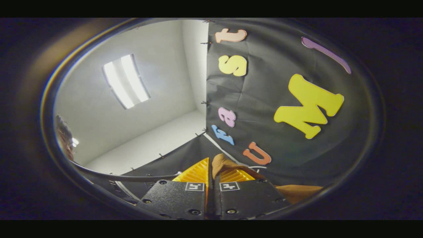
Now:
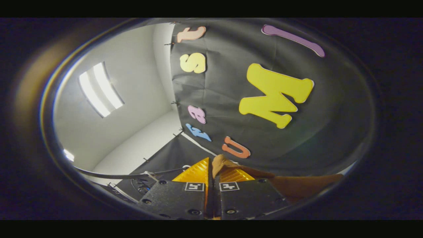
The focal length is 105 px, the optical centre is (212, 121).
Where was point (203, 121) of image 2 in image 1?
[231, 125]
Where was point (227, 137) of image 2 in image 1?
[253, 142]
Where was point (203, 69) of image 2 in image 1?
[243, 73]
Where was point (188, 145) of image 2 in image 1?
[208, 146]
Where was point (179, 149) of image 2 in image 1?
[198, 149]
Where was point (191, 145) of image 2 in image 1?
[211, 146]
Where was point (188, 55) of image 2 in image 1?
[228, 57]
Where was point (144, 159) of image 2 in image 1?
[160, 155]
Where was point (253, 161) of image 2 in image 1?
[271, 168]
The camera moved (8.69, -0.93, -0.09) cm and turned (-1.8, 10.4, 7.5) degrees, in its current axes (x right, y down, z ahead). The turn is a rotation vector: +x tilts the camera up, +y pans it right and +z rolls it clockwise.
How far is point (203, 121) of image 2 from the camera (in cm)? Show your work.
Same point in image 1: (231, 125)
Lens distortion: small
Without the rotation = (231, 125) rotated by (1.8, -10.4, -7.5) degrees = (212, 120)
Shift in x = 212 - 203 = 9 px, too small to triangulate
Depth ≈ 92.5 cm
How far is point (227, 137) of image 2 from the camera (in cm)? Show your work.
Same point in image 1: (253, 142)
Lens distortion: too large to triangulate
Depth ≈ 86.5 cm
